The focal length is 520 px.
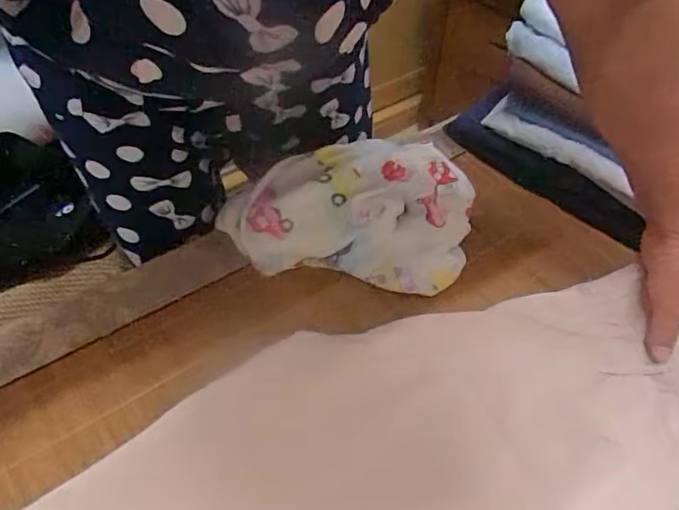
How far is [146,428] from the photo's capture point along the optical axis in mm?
468

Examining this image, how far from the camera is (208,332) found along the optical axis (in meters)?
0.529

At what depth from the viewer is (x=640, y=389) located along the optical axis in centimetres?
47.4

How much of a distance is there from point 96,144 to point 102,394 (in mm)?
247

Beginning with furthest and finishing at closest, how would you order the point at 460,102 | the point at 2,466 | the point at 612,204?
the point at 460,102
the point at 612,204
the point at 2,466

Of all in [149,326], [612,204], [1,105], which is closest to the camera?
[149,326]

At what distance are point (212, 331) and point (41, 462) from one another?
182 millimetres

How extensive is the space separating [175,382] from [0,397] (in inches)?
6.13

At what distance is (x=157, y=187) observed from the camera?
0.574m

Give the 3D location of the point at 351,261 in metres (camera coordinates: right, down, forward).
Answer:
(0.013, 0.007, 0.556)

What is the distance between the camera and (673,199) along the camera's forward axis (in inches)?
17.10

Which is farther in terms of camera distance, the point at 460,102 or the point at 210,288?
the point at 460,102

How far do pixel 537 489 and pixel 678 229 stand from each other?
0.246 meters

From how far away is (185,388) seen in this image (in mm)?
496

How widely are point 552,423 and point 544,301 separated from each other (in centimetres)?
13.7

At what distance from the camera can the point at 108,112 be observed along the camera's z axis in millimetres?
505

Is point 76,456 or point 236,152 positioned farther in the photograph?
point 236,152

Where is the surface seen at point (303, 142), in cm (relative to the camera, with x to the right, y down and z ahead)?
(-4.4, -13.6, 62.6)

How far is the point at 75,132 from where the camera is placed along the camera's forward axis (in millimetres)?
520

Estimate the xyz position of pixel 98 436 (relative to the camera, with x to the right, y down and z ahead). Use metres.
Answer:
(-0.214, 0.161, 0.459)

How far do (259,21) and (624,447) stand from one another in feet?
1.437

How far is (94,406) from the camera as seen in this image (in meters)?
0.476
